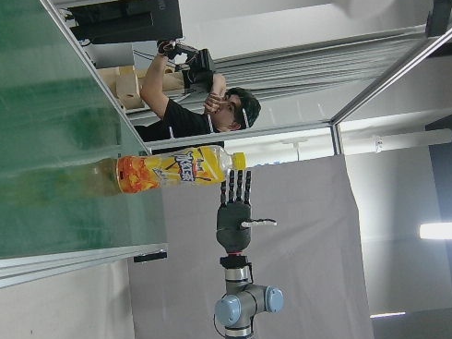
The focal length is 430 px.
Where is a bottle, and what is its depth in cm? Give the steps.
Location: (192, 166)
Edges: (179, 150), (183, 184)
Span in the image = sqrt((183 - 179)^2 + (184 - 150)^2) = 34 px
Actual span ≈ 6.0 cm
Depth = focal length * actual span / span in the image = 430 * 6.0 / 34 = 75.9 cm
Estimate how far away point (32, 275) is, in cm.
31.6
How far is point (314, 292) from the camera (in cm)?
165.1
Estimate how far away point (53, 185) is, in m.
0.39
